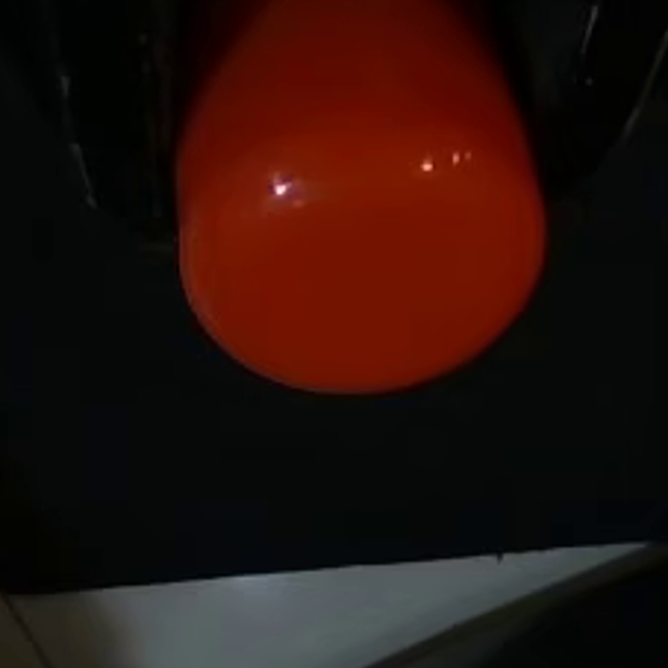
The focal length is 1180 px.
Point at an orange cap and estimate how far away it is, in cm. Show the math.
Location: (354, 169)
Opposite edges: (178, 178), (509, 95)
Apparent span = √((509 − 178)² + (178 − 95)²) = 341 px
True span ≈ 2.2 cm
Distance from the camera = focal length × true span ÷ apparent span = 1180 × 2.2 ÷ 341 = 7.6 cm
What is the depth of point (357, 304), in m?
0.08
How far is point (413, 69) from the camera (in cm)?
7.2
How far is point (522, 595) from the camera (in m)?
0.74
